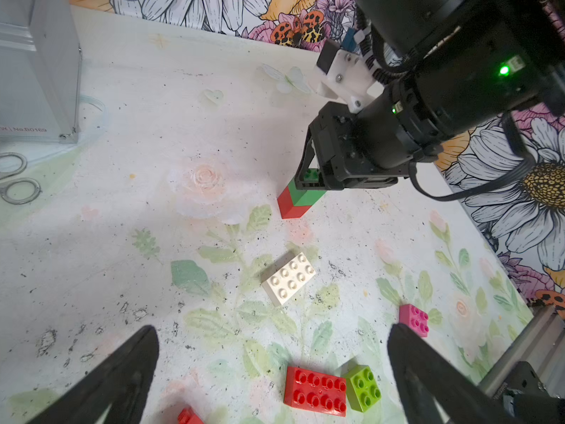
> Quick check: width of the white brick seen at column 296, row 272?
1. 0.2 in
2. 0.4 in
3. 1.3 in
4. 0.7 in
3
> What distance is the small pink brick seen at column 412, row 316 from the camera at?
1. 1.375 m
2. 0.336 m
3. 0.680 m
2
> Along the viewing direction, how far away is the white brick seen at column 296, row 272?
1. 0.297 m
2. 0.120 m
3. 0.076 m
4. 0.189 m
1
